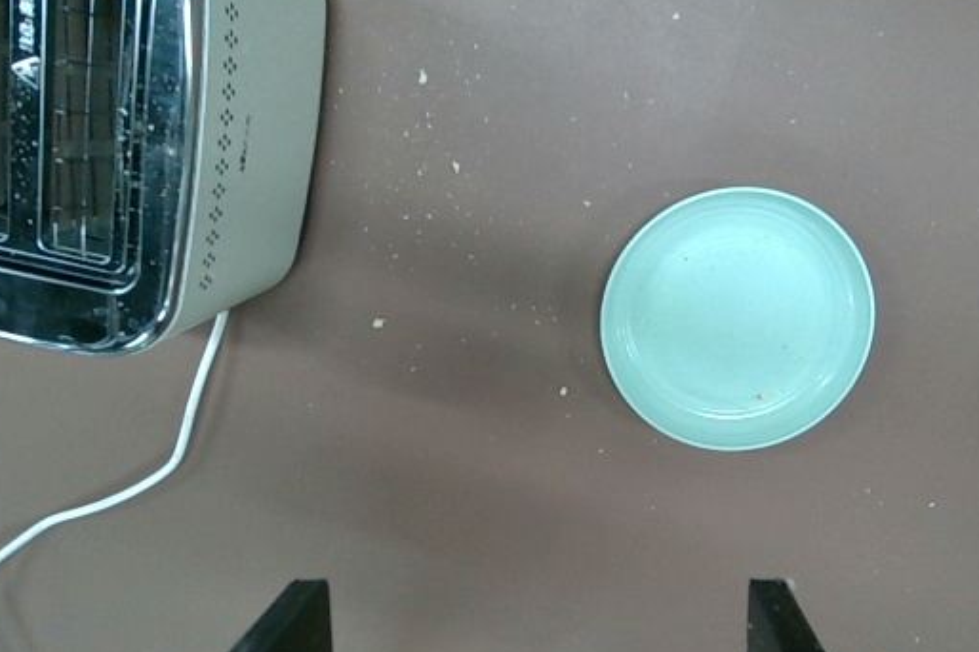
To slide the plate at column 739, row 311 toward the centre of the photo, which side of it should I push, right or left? right
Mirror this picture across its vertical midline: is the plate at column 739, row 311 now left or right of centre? left
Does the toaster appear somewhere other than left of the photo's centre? no
